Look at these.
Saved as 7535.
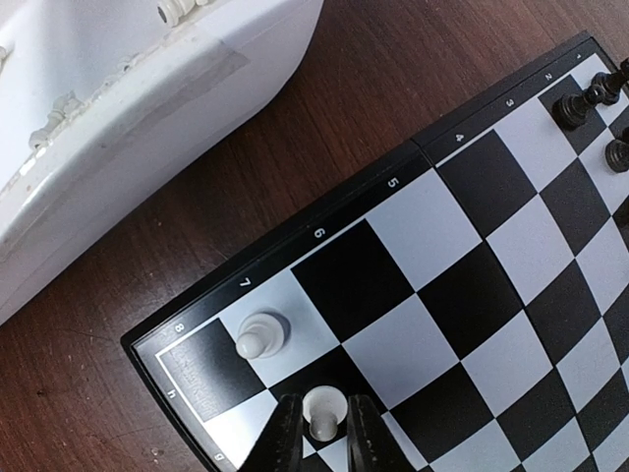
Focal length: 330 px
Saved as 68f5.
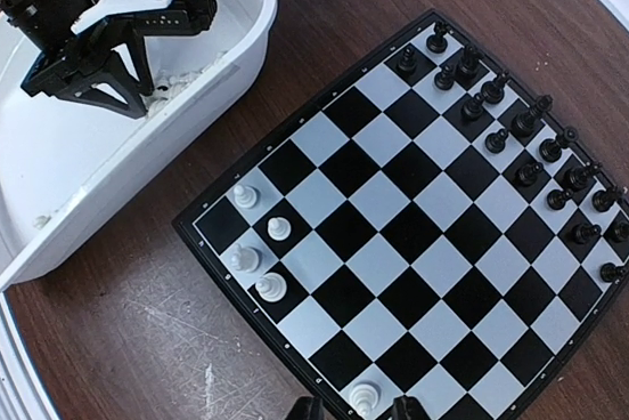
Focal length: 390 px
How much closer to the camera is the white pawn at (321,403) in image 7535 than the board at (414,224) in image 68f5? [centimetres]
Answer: 16.1 cm
